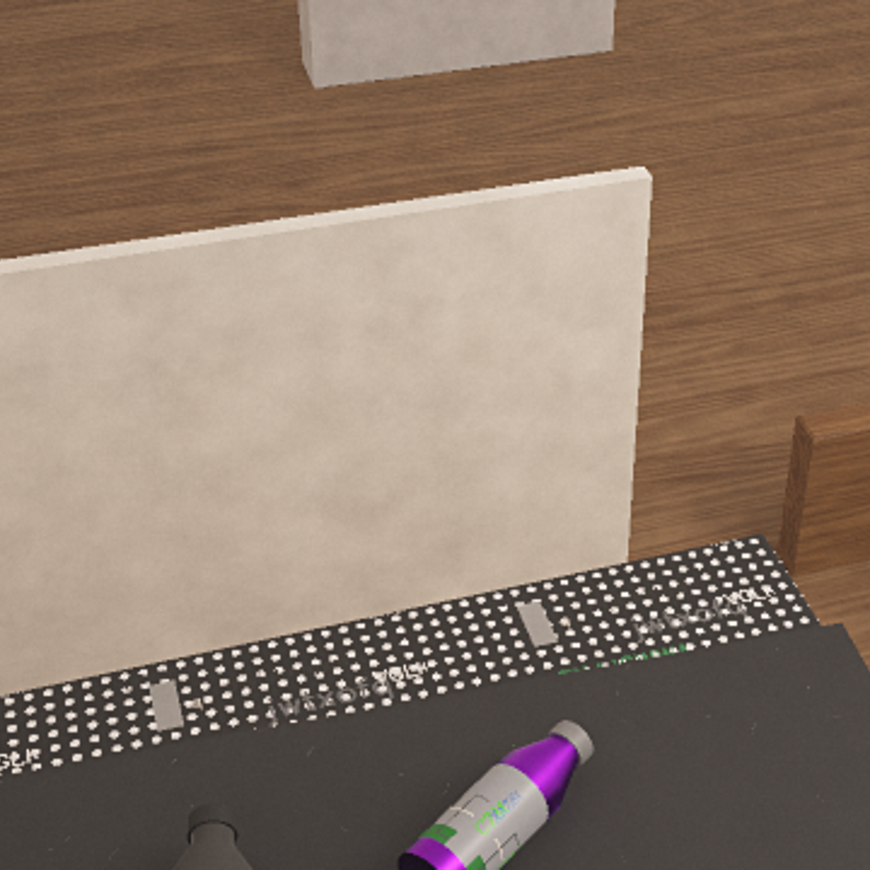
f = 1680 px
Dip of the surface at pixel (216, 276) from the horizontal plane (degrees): 90 deg
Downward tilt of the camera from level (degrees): 38 deg
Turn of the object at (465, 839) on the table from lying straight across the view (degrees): 49 deg
